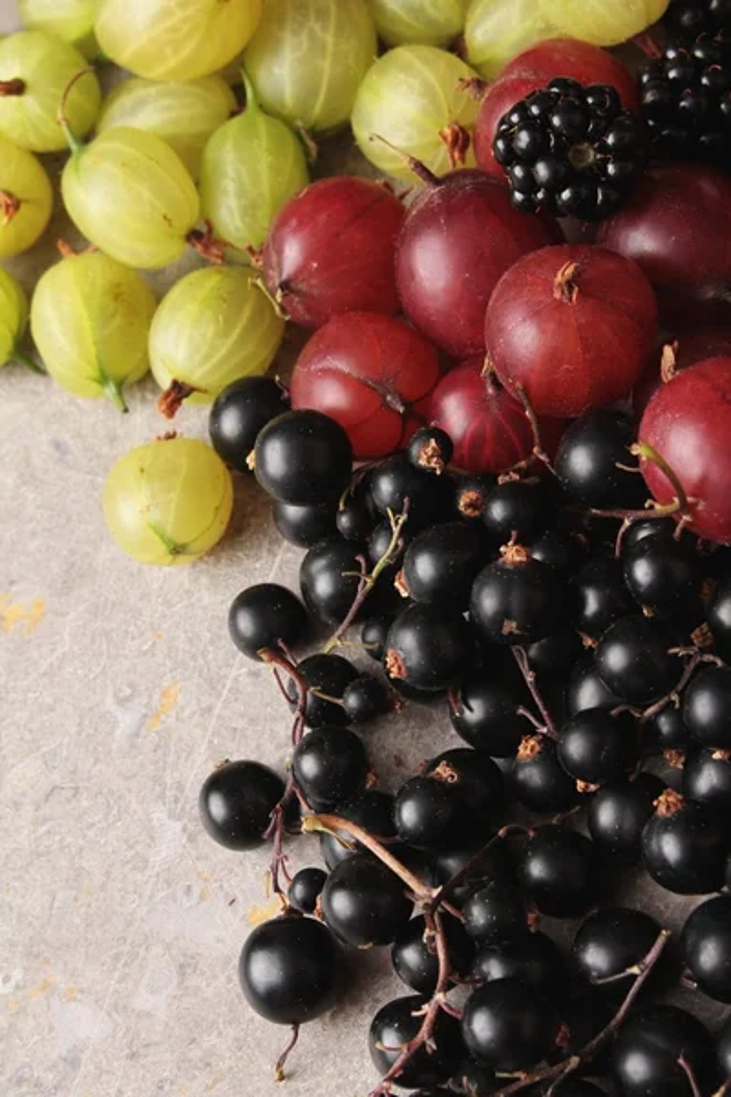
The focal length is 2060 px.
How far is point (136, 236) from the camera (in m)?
0.26
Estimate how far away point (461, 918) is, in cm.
22.4
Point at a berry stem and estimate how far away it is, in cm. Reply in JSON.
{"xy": [600, 1037], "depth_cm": 21.8}
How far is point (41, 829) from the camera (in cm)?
25.8
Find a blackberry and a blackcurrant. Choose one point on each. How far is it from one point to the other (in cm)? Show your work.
Blackberry: pixel (571, 150), depth ≈ 23.0 cm
Blackcurrant: pixel (291, 969), depth ≈ 22.8 cm
Difference across the image ≈ 9.6 cm
Depth difference = 23.0 − 22.8 = 0.2 cm
Total distance = √(difference across the image² + depth difference²) = √(9.6² + 0.2²) = 9.6 cm
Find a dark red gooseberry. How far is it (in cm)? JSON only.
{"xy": [461, 256], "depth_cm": 23.7}
